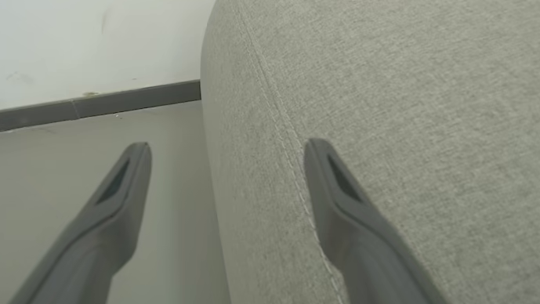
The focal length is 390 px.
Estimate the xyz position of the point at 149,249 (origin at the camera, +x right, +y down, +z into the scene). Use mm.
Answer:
(-175, 143, 540)

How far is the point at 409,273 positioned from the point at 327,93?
139 millimetres

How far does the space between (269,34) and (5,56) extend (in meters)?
0.597

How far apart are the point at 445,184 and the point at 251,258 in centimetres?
10.0

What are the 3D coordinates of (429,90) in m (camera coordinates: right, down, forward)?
(0.070, -0.027, 0.181)

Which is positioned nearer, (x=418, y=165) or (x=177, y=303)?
(x=418, y=165)

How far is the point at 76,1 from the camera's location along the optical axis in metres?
0.595

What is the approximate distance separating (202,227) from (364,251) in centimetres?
52.1

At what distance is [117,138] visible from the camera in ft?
2.316

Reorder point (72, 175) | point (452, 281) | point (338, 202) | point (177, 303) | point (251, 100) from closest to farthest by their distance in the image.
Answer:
point (338, 202) → point (452, 281) → point (251, 100) → point (177, 303) → point (72, 175)

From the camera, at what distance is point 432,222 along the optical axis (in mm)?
145

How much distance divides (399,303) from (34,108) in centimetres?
80.4

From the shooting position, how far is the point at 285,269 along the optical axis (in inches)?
6.83

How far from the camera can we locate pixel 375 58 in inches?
8.05

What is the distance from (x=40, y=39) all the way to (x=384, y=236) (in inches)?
28.18

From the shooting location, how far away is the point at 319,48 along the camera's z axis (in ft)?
0.736

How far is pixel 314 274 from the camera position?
15.8 cm

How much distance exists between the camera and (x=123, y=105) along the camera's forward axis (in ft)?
2.458

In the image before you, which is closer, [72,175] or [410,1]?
[410,1]

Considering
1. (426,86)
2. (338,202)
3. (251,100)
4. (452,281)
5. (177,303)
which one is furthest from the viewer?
(177,303)

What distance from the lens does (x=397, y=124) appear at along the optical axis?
174 millimetres

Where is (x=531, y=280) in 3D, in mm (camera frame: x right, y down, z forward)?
(80, 40, 125)

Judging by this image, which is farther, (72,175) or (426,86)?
(72,175)
